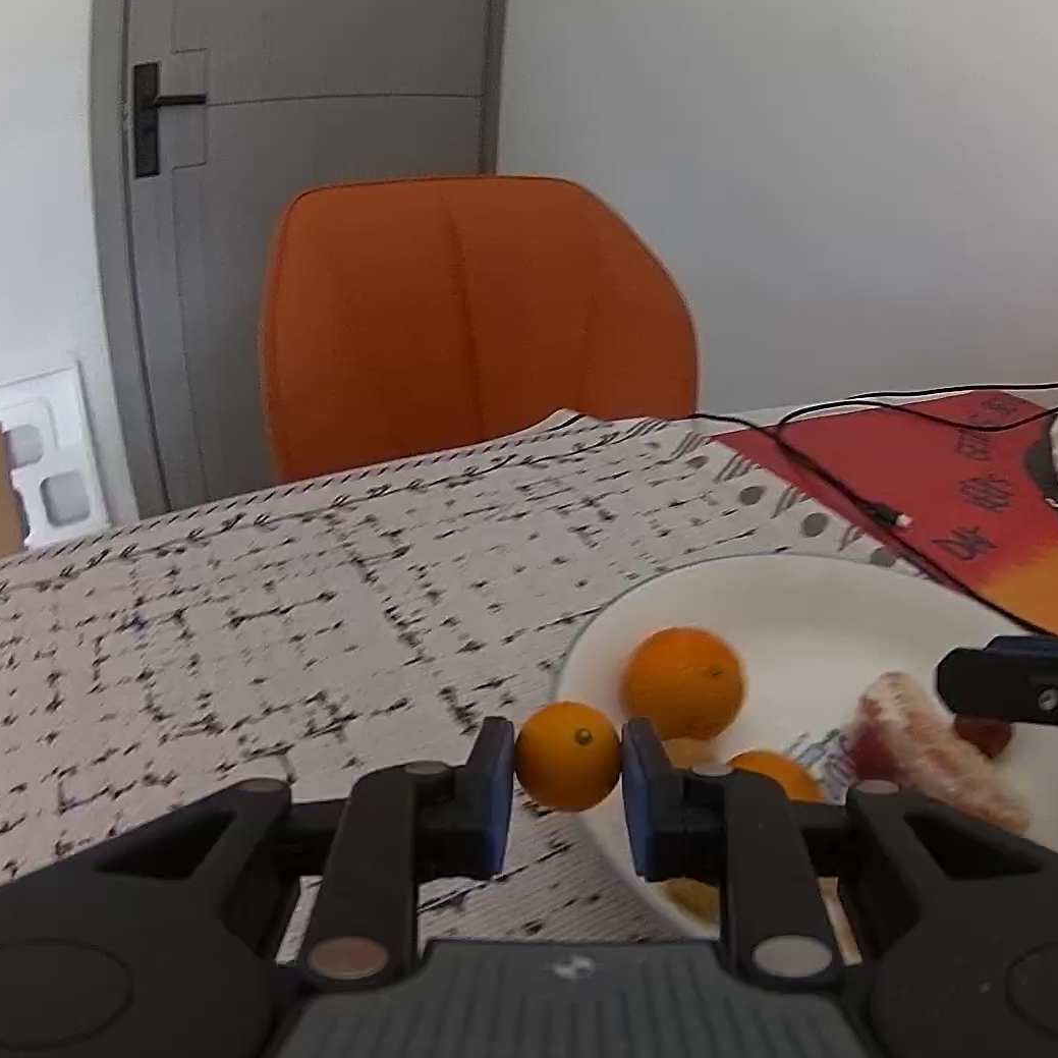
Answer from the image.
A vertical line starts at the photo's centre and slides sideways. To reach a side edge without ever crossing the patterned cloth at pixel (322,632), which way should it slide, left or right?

right

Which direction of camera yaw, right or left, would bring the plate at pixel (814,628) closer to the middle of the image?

right

